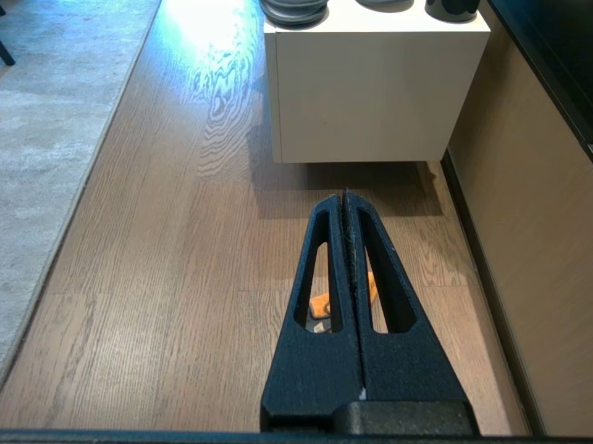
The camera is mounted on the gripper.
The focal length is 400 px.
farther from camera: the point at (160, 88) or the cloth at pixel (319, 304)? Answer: the point at (160, 88)
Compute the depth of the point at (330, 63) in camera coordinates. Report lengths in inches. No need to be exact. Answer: 27 inches
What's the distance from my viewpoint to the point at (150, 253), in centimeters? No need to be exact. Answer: 87 centimeters
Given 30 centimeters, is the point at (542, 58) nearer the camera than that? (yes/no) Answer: no
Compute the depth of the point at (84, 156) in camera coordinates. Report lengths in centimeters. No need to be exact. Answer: 104 centimeters
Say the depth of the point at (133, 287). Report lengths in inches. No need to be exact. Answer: 32 inches
